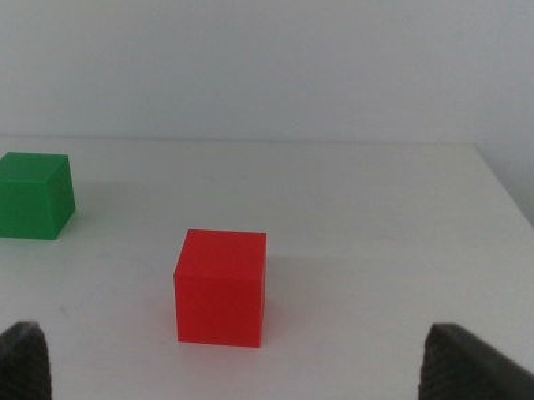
Question: If the red cube @ <221, 262> were turned to face the green cube @ <27, 180>, would it be facing to the left or right in the photo?
Answer: left

Question: If a divider were set up midway between the red cube @ <221, 262> and the green cube @ <27, 180>, which compartment would the red cube @ <221, 262> end up in, from the camera's view: right or left?
Answer: right

